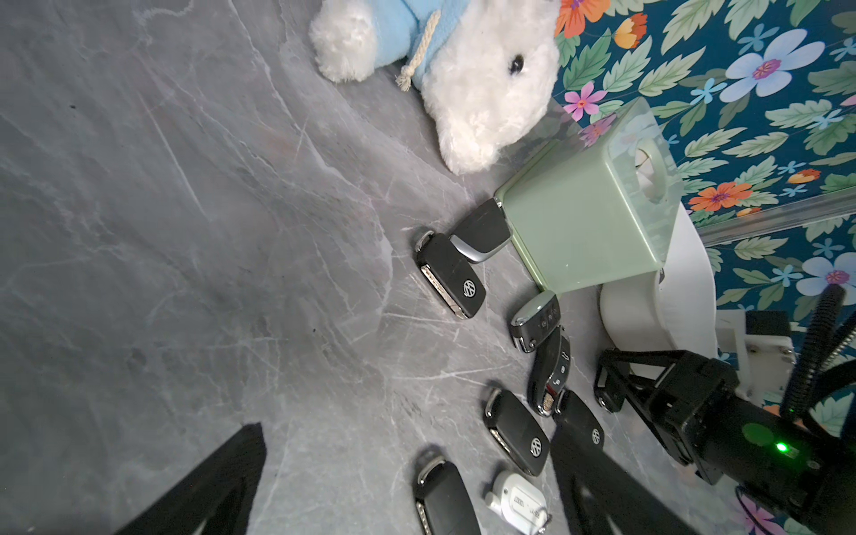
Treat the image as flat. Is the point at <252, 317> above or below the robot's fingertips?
In the image, the point at <252, 317> is above the robot's fingertips.
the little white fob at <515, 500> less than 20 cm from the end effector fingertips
Yes
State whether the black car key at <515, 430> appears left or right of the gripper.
Horizontally, the black car key at <515, 430> is offset from the gripper to the right.
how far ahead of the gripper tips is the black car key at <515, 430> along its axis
Counting only the direction the gripper points, the black car key at <515, 430> is ahead of the jaw tips by 8.7 cm.
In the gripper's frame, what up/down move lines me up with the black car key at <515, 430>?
For the arm to point straight at the black car key at <515, 430>, its up/down shift in gripper coordinates is 11.4 cm down.
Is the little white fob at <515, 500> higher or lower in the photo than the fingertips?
The little white fob at <515, 500> is lower in the photo.
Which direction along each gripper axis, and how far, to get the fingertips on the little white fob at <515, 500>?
In the tool frame, the offset from the fingertips to the little white fob at <515, 500> is 7.3 cm right, 14.5 cm down and 5.8 cm forward.
